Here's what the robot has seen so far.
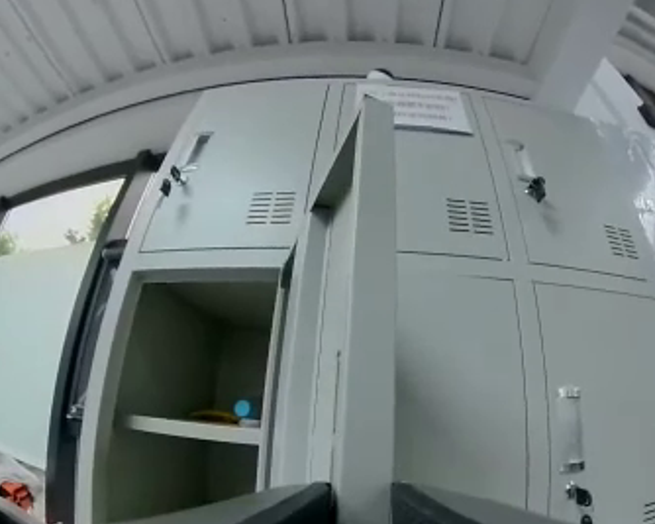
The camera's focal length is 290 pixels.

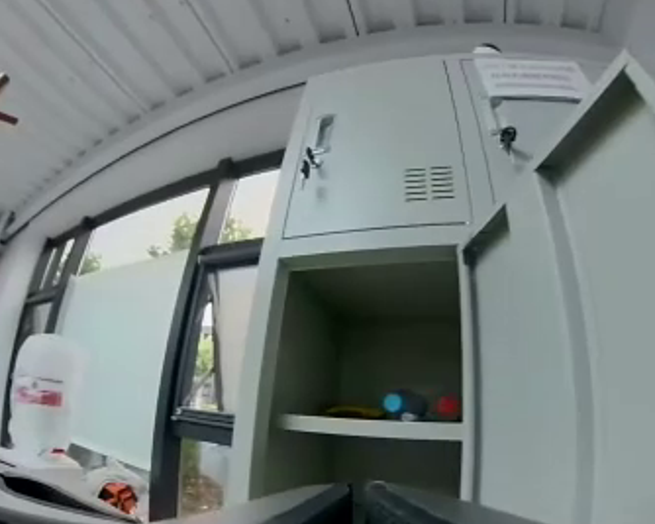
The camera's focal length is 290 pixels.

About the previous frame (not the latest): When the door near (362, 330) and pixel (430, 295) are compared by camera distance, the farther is pixel (430, 295).
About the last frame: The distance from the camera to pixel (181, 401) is 121.2 cm.
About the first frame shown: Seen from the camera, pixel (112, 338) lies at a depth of 37.0 cm.
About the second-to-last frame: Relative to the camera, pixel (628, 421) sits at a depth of 23.6 cm.
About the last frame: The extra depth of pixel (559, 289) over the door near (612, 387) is 5.2 cm.
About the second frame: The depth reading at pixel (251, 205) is 173.7 cm.
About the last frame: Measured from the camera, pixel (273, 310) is 39.4 cm away.
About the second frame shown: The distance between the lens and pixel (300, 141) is 54.1 cm.
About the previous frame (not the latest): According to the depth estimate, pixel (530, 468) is 23.2 cm from the camera.
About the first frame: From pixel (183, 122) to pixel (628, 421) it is 206.8 cm.
